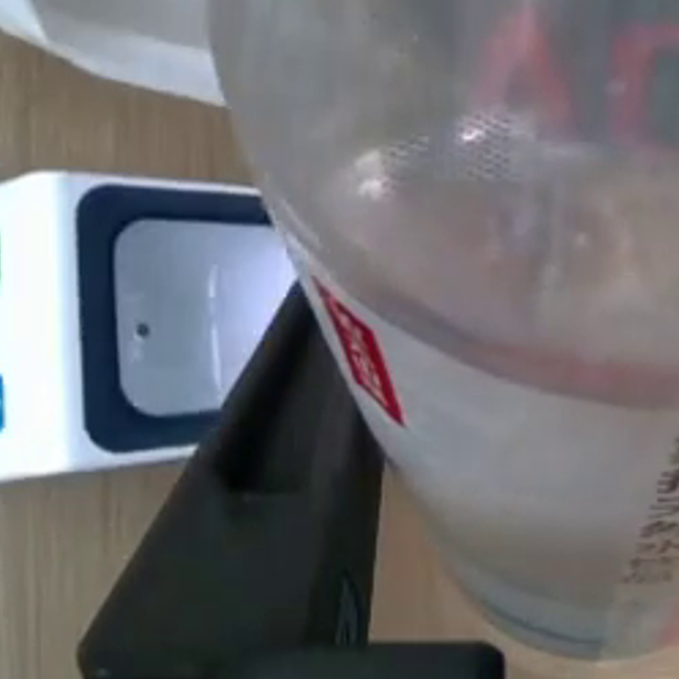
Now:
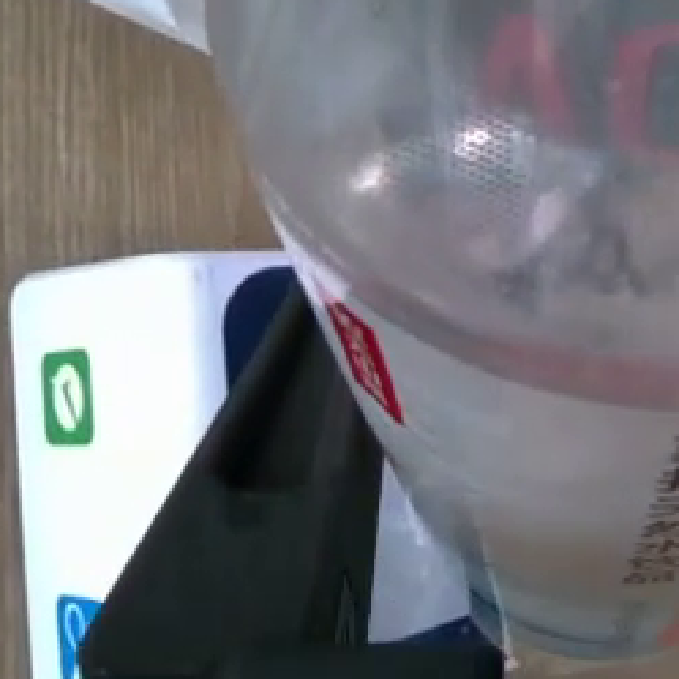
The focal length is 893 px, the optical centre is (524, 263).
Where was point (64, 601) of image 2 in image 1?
out of view
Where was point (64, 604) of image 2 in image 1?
out of view
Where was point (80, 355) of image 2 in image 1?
out of view
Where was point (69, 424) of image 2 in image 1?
out of view
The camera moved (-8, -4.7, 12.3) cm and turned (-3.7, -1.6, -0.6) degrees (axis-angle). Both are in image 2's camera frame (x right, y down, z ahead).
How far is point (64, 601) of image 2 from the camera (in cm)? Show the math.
Match in image 1: out of view, so can't triangulate
Depth by eye ≈ 17.0 cm
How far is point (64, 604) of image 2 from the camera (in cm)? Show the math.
Match in image 1: out of view, so can't triangulate
Depth by eye ≈ 17.0 cm
